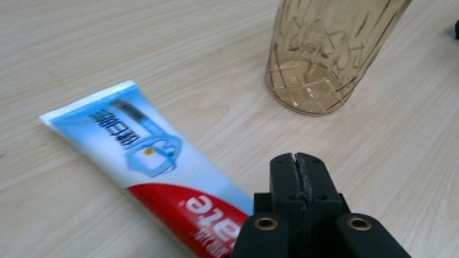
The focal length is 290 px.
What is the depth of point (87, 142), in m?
0.155
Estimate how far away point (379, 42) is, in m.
0.178
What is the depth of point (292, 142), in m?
0.207
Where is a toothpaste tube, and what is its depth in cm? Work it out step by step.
Position in the image: (112, 124)
Opposite edges: (129, 191), (179, 134)
Apparent span = sqrt((179 - 129)^2 + (191 - 134)^2) = 76 px
Physical span: about 4.2 cm
Depth = focal length * physical span / apparent span = 290 * 4.2 / 76 = 16.0 cm
